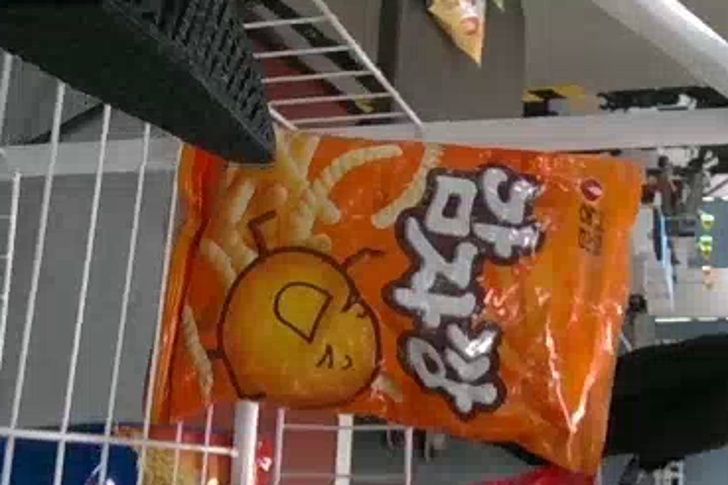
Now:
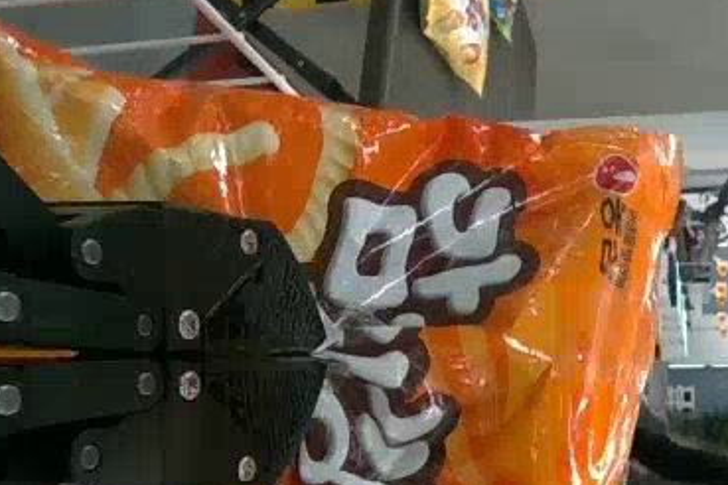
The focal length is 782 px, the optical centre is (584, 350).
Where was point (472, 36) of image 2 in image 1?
[471, 10]
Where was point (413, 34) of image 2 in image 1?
[420, 12]
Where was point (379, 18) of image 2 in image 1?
out of view
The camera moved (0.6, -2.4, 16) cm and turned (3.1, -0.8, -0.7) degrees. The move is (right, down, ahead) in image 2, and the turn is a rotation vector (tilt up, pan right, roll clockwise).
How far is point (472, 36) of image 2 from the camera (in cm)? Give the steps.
In image 1: (471, 10)
Lens distortion: small
With the camera's turn undone = (471, 10) rotated by (-3.1, 0.8, 0.7) degrees = (488, 59)
Parallax in y = 59 - 36 = 23 px
Pixels from centre = 59 - 350 = -291 px
Depth = (focal length * move down - pixels from centre * move ahead) / parallax = (782 * (-2.4) - (-291) * 16) / 23 = (-1876.8 - (-4656)) / 23 = 2779.2 / 23 = 120.8 cm
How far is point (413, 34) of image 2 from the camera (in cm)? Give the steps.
In image 1: (420, 12)
Lens distortion: small
With the camera's turn undone = (420, 12) rotated by (-3.1, 0.8, 0.7) degrees = (439, 60)
Parallax in x = 439 - 413 = 26 px
Pixels from centre = 439 - 584 = -145 px
Depth = (focal length * move right - pixels from centre * move ahead) / parallax = (782 * 0.6 - (-145) * 16) / 26 = (469.2 - (-2320)) / 26 = 2789.2 / 26 = 107.3 cm
